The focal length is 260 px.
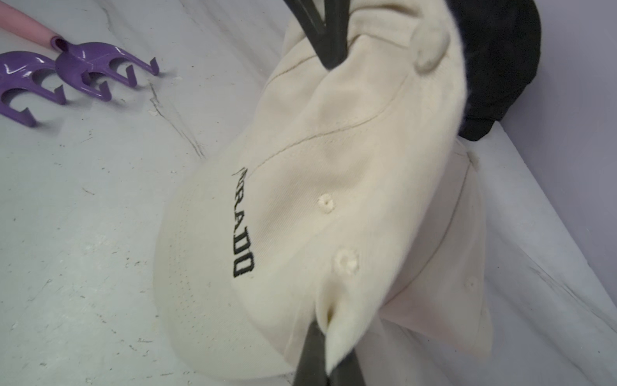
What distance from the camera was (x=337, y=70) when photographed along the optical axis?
124 mm

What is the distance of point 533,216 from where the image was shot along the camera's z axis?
278 millimetres

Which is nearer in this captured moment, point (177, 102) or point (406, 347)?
point (406, 347)

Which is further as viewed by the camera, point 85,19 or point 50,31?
point 85,19

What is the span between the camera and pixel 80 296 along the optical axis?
20.5cm

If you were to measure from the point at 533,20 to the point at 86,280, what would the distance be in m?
0.441

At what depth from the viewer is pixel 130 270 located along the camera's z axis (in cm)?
21.6

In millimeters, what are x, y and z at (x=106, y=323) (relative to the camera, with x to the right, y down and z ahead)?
(-142, 86, 198)

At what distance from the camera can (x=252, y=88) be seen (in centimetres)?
32.4

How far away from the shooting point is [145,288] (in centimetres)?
21.1

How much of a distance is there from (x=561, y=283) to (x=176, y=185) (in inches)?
15.11

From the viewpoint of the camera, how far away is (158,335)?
19.8cm

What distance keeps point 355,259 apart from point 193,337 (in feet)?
0.554

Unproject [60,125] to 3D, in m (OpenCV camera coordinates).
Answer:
(-0.239, -0.061, 0.269)

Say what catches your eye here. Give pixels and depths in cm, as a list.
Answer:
- held cap [321,179]: 12.2 cm
- black cap [498,38]: 23.4 cm

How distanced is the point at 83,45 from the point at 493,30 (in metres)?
0.432

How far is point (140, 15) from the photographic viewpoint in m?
0.364

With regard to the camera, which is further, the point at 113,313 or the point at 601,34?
the point at 601,34
